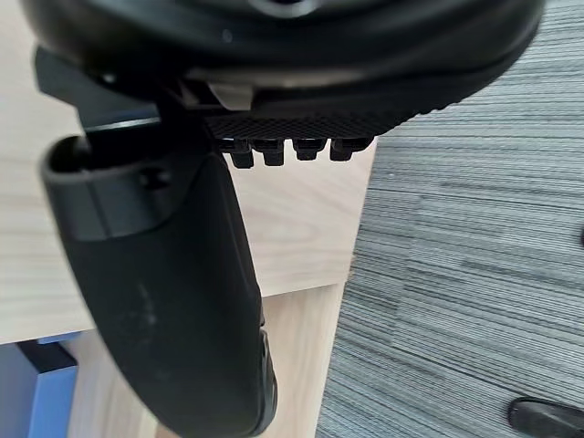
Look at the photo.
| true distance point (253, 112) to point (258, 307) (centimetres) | 6 |
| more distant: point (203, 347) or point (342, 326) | point (342, 326) |
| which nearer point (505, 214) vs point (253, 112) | point (253, 112) |
